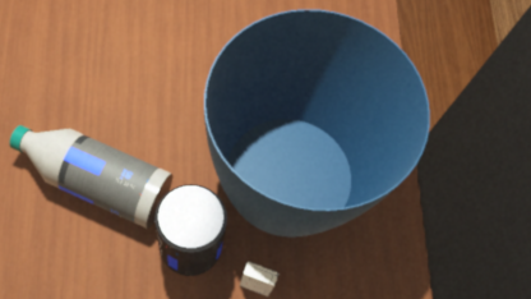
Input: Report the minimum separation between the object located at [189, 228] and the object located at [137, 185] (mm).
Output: 14 mm
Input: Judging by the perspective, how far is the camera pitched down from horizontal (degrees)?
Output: 64°
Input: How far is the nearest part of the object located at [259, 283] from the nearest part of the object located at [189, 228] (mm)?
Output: 34 mm
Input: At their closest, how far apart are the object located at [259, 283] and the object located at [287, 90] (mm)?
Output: 42 mm
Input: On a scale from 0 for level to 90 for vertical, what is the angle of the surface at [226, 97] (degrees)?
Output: 80°
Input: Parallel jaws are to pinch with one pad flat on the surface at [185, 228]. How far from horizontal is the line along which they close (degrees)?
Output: 90°
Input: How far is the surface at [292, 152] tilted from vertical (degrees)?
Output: 90°
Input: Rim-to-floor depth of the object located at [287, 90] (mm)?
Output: 181 mm
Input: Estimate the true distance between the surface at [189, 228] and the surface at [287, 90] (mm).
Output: 233 mm
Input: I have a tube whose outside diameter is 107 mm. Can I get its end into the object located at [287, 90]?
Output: yes
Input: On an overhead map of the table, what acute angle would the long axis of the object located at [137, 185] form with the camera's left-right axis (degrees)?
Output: 23°
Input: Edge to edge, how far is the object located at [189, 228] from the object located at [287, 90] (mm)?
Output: 12 mm
